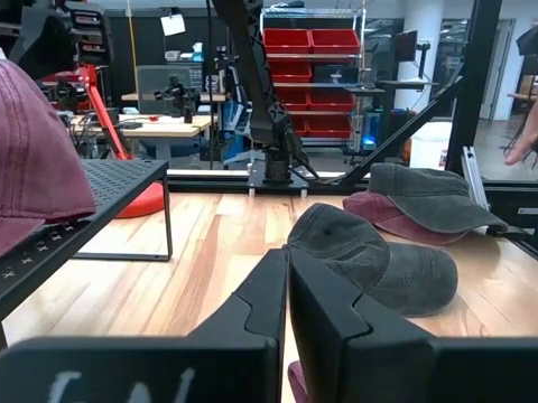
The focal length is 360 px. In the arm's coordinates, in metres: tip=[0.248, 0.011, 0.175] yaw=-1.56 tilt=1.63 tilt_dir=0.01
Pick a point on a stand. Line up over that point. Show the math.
Stand: pixel (29, 252)
Where the gripper would land: below the picture
Offset right in the picture ≈ -0.153 m
Offset up in the picture ≈ 0.111 m
Picture right, in the arm's axes = (cos(yaw), sin(yaw)) = (cos(-1.56), sin(-1.56)) = (0.011, -1.000)
Picture up, in the arm's axes = (-sin(yaw), cos(yaw)) = (1.000, 0.011)
Move = offset right * picture right + offset up * picture up = -0.153 * (0.011, -1.000) + 0.111 * (1.000, 0.011) = (0.109, 0.154) m
New position = tip + move = (0.248, 0.011) + (0.109, 0.154) = (0.357, 0.165) m
Distance to move = sqrt(0.109^2 + 0.154^2) = 0.189 m
Lined up to begin with (within 0.02 m)? 0.189 >= 0.02, so no
